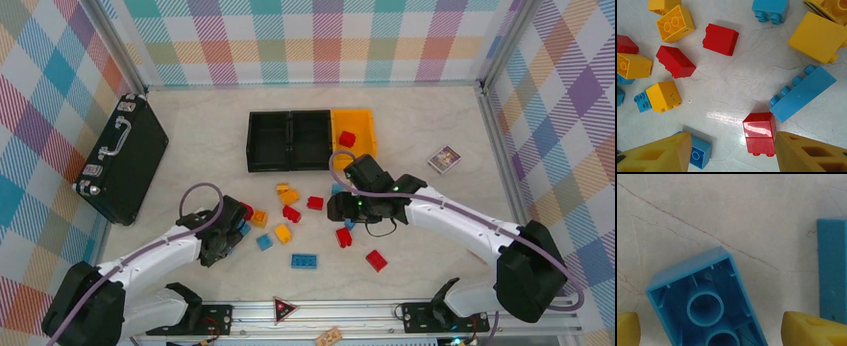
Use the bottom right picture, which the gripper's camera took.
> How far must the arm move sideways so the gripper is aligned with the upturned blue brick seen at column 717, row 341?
That's 0.003 metres right.
